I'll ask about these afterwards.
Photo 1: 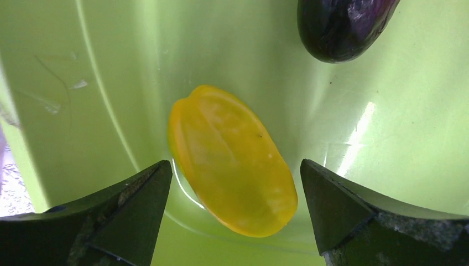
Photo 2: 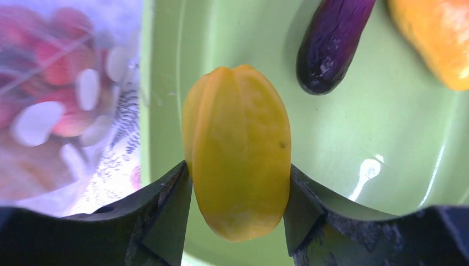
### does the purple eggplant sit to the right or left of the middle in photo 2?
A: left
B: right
B: right

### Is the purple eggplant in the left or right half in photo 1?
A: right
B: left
A: right

